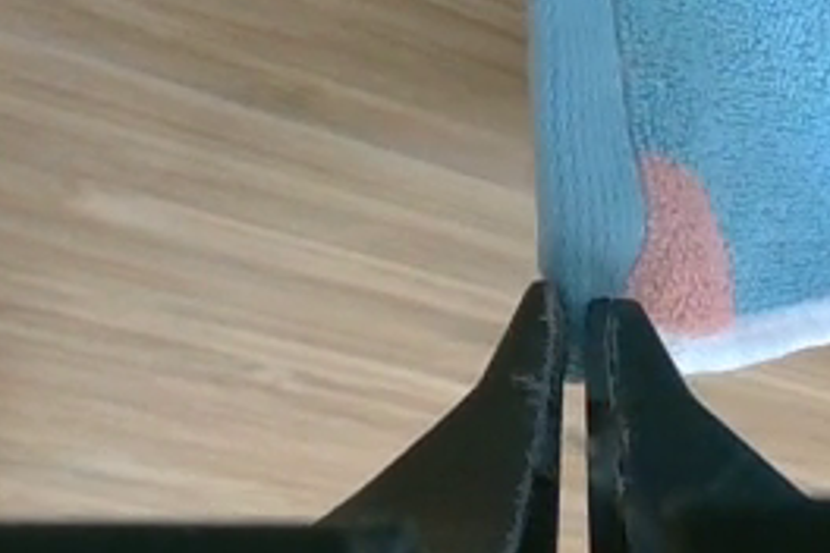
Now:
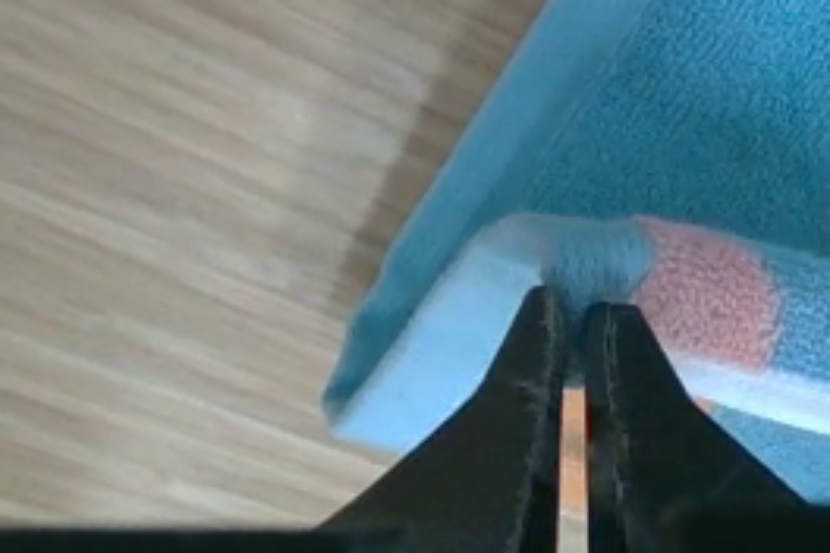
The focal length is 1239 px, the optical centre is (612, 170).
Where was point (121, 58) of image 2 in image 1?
out of view
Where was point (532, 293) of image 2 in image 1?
on the gripper
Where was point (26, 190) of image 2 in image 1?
out of view
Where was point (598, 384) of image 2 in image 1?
on the gripper
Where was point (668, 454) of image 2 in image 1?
on the gripper
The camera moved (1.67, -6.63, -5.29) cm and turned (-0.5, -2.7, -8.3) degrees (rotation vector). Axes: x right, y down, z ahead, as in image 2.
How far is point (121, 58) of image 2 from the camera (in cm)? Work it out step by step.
Same point in image 1: out of view, so can't triangulate
Depth by eye ~ 19.0 cm
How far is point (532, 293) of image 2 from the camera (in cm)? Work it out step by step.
Same point in image 1: it moves with the camera, so can't triangulate
Depth by eye ~ 14.4 cm
